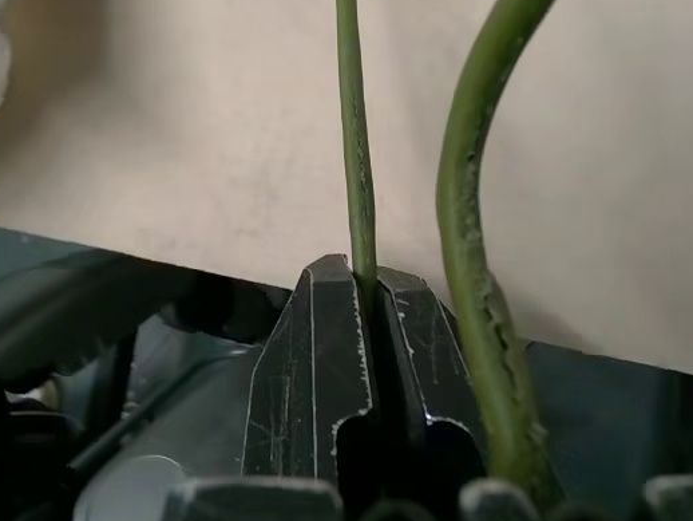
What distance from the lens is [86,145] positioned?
0.460ft

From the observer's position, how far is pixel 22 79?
5.83 inches

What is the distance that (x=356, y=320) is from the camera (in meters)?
0.069

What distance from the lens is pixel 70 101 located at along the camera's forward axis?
14.3 cm

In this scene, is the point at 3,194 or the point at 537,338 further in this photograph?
the point at 3,194

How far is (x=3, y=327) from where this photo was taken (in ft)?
1.151

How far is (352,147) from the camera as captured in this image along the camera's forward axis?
0.096 m

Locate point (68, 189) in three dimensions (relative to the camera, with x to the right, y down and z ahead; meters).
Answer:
(-0.077, -0.020, 0.142)

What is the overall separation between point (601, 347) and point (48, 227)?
0.140m

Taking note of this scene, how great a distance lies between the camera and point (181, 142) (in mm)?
131

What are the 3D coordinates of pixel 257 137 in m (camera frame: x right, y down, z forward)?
(-0.021, -0.029, 0.124)

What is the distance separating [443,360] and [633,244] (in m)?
0.054

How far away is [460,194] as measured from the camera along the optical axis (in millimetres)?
59

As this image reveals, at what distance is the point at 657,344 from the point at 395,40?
0.256ft

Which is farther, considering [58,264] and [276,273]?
[58,264]

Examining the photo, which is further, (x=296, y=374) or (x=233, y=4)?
(x=233, y=4)

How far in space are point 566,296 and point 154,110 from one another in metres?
0.107
